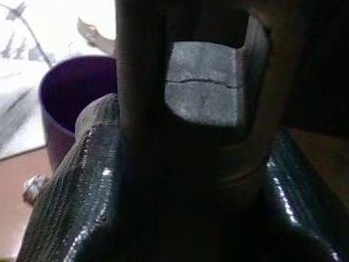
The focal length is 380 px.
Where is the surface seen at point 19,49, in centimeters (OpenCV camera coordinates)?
(-54.3, -28.4, 126.7)

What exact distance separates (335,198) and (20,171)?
0.994m

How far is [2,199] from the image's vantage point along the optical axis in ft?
2.972

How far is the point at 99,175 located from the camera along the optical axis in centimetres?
6.3

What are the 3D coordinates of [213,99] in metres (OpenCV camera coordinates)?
(0.006, -0.005, 0.063)

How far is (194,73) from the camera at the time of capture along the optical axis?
6.7cm

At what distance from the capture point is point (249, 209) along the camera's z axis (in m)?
0.068

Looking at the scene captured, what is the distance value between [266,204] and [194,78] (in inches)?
0.94

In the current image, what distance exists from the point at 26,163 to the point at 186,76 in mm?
1001

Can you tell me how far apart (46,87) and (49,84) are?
0.016 meters

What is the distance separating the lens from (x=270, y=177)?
0.220 ft

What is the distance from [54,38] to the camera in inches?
53.42

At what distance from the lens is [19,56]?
1.245 meters

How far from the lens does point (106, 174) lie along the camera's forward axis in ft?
0.207
